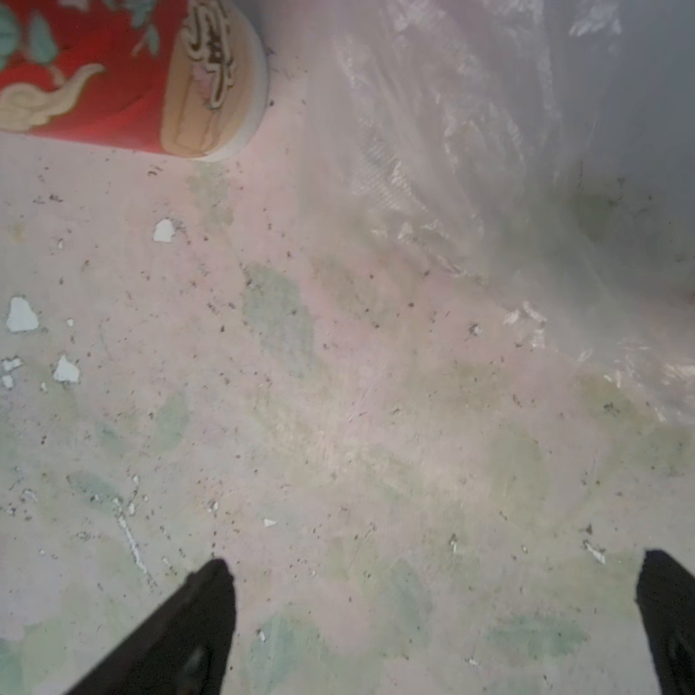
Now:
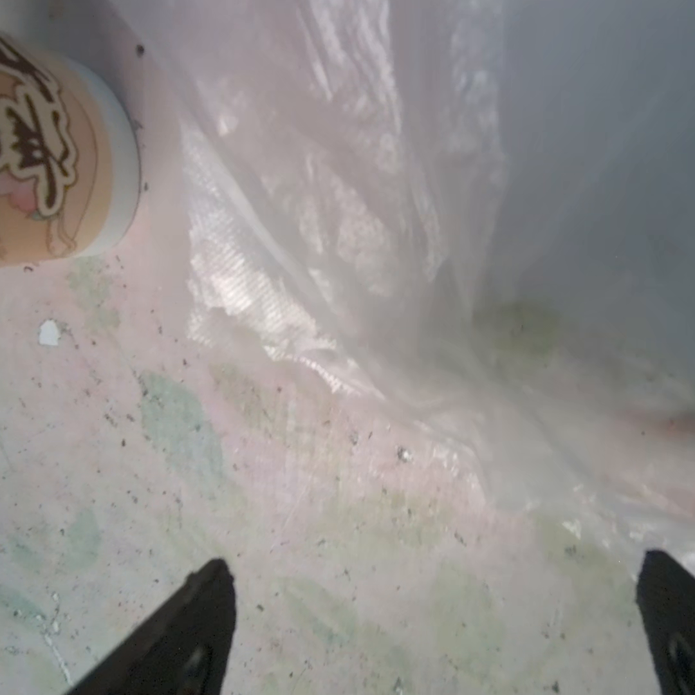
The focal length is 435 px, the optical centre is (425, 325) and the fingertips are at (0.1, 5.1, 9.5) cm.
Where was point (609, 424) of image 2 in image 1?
[646, 296]
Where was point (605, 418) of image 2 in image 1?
[643, 292]
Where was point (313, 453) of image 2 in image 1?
[395, 331]
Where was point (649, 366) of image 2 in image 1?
[681, 247]
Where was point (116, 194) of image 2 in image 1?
[251, 105]
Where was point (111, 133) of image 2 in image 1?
[252, 55]
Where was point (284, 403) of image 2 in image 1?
[375, 288]
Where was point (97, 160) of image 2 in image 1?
[246, 72]
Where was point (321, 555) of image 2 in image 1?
[394, 423]
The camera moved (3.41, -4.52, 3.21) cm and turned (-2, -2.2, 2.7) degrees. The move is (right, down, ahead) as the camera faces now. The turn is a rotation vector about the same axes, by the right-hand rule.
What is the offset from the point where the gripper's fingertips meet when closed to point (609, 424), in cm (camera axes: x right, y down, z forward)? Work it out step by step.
In image 1: (646, 296)
Lens distortion: small
Corrected for the turn = (646, 296) rotated by (2, 2.2, -2.7) degrees = (666, 269)
Parallax in y = 269 − 424 = -155 px
Pixels from centre = 269 − 325 = -56 px
Depth = (focal length × move down − pixels from centre × move ahead) ÷ parallax = (435 × (-4.52) − (-56) × 3.21) ÷ (-155) = (-1966.2 − (-179.76)) ÷ (-155) = -1786.44 ÷ (-155) = 11.5 cm
Right of the camera ≈ 4.9 cm
Down from the camera ≈ 2.4 cm
Offset = (right, down, depth) − fingertips = (4.9, 2.4, 11.5) − (0.1, 5.1, 9.5) = (4.8, -2.7, 2.0) cm
Between the fingers? no
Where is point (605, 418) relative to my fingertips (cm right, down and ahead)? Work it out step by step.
In image 1: (643, 292)
Lens distortion: small
Corrected for the turn = (643, 292) rotated by (2, 2.2, -2.7) degrees = (663, 265)
Parallax in y = 265 − 418 = -153 px
Pixels from centre = 265 − 325 = -60 px
Depth = (focal length × move down − pixels from centre × move ahead) ÷ parallax = (435 × (-4.52) − (-60) × 3.21) ÷ (-153) = (-1966.2 − (-192.6)) ÷ (-153) = -1773.6 ÷ (-153) = 11.6 cm
Right of the camera ≈ 4.8 cm
Down from the camera ≈ 2.3 cm
Offset = (right, down, depth) − fingertips = (4.8, 2.3, 11.6) − (0.1, 5.1, 9.5) = (4.7, -2.8, 2.1) cm
Between the fingers? no
